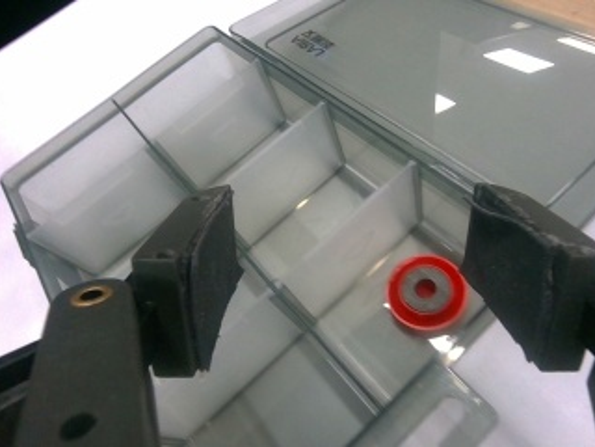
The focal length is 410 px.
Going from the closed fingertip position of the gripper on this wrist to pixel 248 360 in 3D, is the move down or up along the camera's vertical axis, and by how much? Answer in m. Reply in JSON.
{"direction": "down", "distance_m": 0.043}

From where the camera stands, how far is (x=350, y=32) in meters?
0.245

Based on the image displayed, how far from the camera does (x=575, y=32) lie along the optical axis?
0.634 ft

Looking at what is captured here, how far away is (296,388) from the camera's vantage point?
5.98 inches

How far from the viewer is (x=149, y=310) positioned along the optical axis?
0.245 ft

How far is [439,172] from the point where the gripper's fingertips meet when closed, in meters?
0.045

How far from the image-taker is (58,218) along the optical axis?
0.177 meters

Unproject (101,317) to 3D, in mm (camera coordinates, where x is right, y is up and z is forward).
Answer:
(-32, -15, 67)

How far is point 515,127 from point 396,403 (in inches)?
5.47

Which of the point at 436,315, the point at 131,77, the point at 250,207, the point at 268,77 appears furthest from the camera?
the point at 131,77

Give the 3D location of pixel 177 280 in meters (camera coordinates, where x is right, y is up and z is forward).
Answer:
(-0.021, -0.010, 0.073)

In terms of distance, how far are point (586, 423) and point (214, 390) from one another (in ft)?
0.400

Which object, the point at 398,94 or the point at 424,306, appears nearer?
the point at 424,306

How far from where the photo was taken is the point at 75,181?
0.209m

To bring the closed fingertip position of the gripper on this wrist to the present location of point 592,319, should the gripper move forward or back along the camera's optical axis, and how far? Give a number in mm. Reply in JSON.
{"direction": "back", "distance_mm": 43}

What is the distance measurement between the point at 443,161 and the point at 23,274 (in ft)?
0.734

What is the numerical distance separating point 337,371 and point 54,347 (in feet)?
0.356

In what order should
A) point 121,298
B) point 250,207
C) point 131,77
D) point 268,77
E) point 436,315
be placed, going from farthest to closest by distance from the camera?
point 131,77 > point 268,77 > point 250,207 > point 436,315 > point 121,298

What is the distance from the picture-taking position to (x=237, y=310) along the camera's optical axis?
176 millimetres

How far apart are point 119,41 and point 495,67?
0.896ft

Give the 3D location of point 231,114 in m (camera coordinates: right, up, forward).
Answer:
(-0.032, 0.053, 0.199)

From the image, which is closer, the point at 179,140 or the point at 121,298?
the point at 121,298

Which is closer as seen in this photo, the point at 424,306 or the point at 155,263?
the point at 155,263

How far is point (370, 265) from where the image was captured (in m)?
0.163

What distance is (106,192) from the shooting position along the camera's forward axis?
0.184 meters

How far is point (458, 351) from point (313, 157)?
98 mm

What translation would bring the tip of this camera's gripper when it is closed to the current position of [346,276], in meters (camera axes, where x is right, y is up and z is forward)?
(0.003, -0.014, 0.044)
